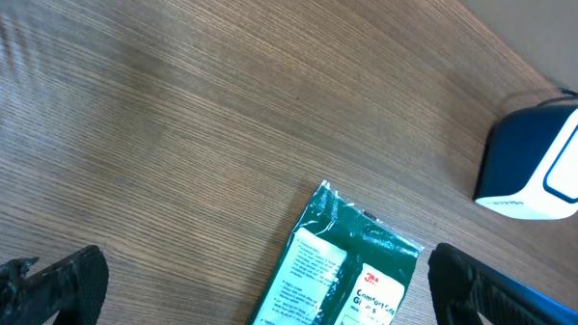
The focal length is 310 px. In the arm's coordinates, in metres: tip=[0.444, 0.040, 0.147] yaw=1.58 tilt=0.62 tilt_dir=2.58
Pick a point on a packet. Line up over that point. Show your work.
Packet: pixel (343, 272)
Where the gripper would land: (193, 206)
Offset right in the image ≈ 0.128 m
Offset up in the image ≈ -0.060 m
Image right, in the arm's axes = (cos(yaw), sin(yaw)) = (cos(1.58), sin(1.58)) = (-0.009, 1.000)
Image up, in the arm's axes = (-sin(yaw), cos(yaw)) = (-1.000, -0.009)
Move = offset right * image right + offset up * image up = 0.128 * (-0.009, 1.000) + (-0.060) * (-1.000, -0.009) = (0.059, 0.129) m
Target = tip + move = (0.444, 0.040) + (0.059, 0.129) = (0.503, 0.169) m
Length of the move = sqrt(0.059^2 + 0.129^2) = 0.142 m
Lined up already (within 0.02 m)? 0.142 >= 0.02, so no
